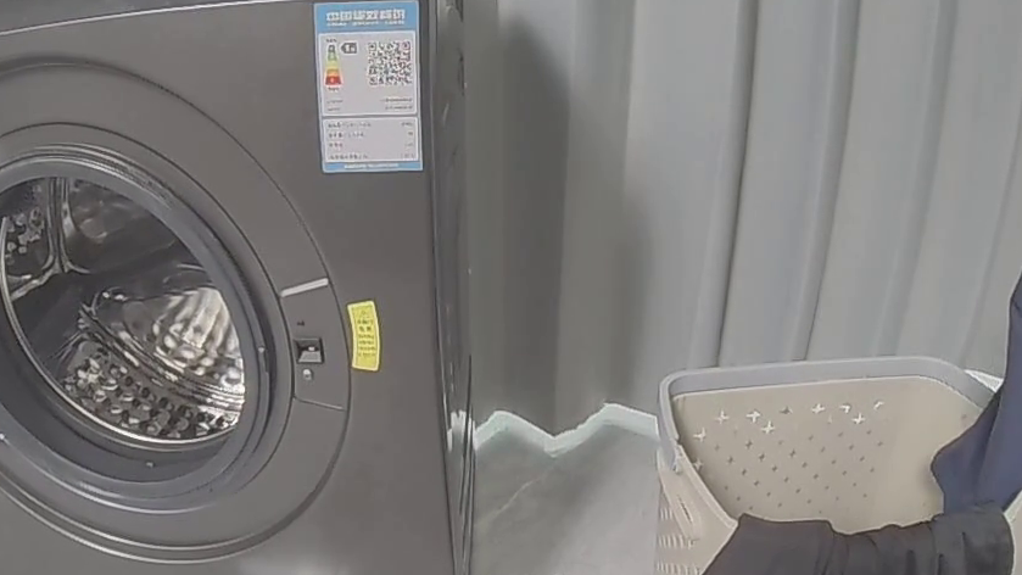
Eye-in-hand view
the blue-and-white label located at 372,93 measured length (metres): 0.111
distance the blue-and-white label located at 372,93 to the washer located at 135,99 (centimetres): 17.5
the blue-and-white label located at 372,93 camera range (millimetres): 395
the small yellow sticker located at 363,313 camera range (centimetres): 44.7
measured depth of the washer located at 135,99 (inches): 15.5
